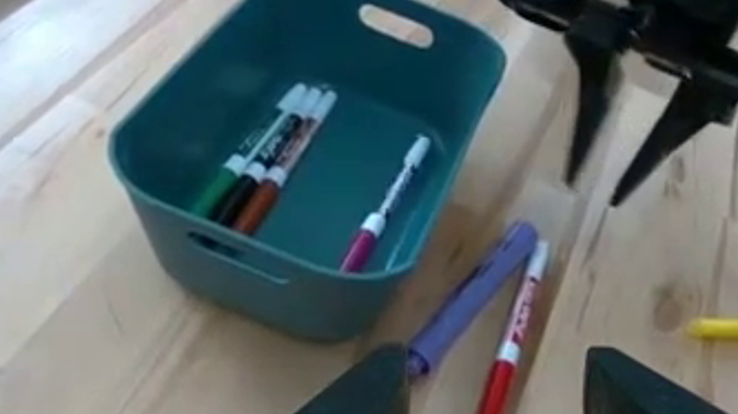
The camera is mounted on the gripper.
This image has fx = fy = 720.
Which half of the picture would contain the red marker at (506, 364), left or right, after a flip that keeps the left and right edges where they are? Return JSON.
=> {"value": "right"}
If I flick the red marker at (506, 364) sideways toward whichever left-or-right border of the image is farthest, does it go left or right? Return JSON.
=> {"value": "left"}
